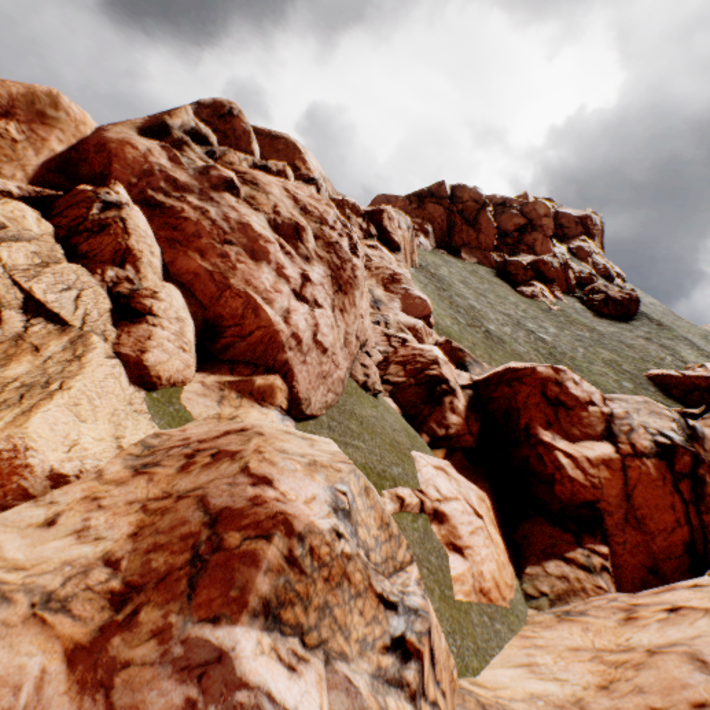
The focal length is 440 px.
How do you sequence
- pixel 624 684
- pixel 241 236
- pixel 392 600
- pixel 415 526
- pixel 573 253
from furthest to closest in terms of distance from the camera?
pixel 573 253
pixel 241 236
pixel 415 526
pixel 624 684
pixel 392 600

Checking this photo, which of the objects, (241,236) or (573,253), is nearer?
(241,236)

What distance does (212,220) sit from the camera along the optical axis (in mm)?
10734

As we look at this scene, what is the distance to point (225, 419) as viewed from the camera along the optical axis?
323 inches

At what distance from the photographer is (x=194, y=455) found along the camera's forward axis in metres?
6.09

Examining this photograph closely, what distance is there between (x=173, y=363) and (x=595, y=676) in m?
9.05

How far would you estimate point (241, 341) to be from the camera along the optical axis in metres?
10.0

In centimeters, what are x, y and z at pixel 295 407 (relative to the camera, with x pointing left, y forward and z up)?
(135, 1007, -115)

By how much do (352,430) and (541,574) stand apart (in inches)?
231

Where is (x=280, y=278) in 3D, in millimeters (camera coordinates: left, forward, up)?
(1869, 10924, 1960)

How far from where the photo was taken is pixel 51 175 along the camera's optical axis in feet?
32.8

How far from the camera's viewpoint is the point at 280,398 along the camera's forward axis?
9.72m

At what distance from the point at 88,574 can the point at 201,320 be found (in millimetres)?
6199

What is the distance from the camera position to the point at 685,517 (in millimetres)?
13452

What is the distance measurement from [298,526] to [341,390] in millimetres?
7304

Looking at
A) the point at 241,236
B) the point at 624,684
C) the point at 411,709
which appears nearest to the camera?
the point at 411,709

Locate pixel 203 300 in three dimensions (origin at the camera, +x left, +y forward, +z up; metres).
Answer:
(3.49, 10.05, 1.29)

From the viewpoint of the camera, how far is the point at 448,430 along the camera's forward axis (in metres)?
13.9

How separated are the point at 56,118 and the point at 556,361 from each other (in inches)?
1574

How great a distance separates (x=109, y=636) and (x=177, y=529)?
1.04 metres

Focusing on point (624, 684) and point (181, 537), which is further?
point (624, 684)

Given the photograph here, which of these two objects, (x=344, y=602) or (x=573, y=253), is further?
(x=573, y=253)

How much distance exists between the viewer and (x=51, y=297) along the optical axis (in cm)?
746
